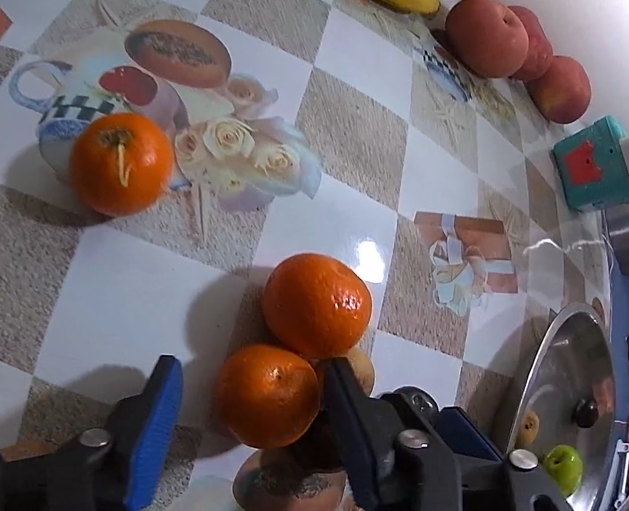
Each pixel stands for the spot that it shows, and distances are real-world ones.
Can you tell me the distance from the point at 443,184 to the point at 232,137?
13.1 cm

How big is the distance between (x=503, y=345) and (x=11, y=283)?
0.868 feet

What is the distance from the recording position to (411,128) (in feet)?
0.717

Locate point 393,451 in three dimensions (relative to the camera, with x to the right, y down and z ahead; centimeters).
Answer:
(1.9, 4.4, 7.8)

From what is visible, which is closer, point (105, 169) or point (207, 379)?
point (105, 169)

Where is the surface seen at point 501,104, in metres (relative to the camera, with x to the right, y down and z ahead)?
(0.173, -0.133, 0.297)

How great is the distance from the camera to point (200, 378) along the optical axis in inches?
5.19

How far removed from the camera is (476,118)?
0.862 feet

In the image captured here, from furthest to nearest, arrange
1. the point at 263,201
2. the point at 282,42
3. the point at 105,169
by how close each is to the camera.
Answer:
the point at 282,42 → the point at 263,201 → the point at 105,169

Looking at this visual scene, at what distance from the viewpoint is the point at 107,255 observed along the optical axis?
12.4 cm

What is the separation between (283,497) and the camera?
13.7cm

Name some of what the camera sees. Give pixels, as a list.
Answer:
- small brown fruit (359,367)

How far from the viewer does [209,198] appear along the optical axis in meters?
0.149

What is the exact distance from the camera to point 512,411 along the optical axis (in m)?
0.186

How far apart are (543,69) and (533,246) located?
197 millimetres

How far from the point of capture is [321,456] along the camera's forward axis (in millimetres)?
134

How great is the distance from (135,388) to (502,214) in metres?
0.249

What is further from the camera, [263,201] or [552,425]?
[552,425]
